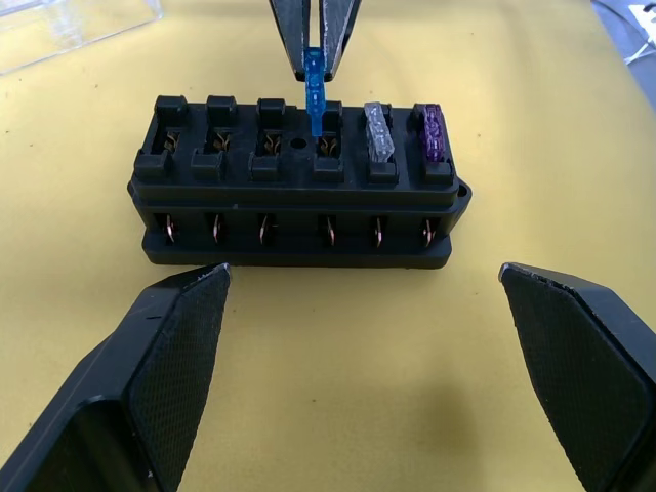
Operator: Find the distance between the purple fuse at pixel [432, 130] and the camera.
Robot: The purple fuse at pixel [432, 130] sits about 4.4 in away.
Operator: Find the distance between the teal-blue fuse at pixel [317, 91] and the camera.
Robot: The teal-blue fuse at pixel [317, 91] sits about 4.0 in away.
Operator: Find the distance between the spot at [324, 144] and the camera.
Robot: The spot at [324, 144] sits about 4.6 in away.
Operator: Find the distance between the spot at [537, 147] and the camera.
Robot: The spot at [537, 147] sits about 6.1 in away.
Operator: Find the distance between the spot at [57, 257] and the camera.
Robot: The spot at [57, 257] sits about 4.9 in away.
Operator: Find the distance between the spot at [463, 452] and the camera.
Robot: The spot at [463, 452] sits about 3.8 in away.
